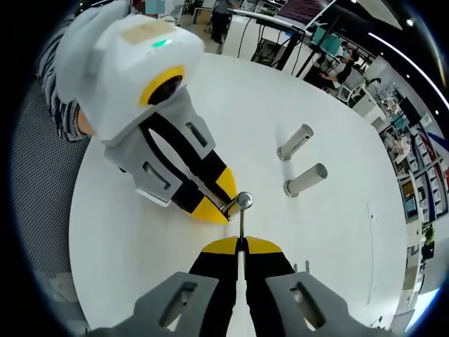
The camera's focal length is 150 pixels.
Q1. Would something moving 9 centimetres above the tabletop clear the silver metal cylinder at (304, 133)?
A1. Yep.

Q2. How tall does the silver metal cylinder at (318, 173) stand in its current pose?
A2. Roughly 6.5 centimetres.

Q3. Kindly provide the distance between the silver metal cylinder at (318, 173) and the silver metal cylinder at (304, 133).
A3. Roughly 5.6 centimetres.

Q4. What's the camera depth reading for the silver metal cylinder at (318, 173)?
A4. Roughly 14.4 centimetres.

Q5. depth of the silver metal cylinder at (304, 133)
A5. Roughly 16.8 centimetres.

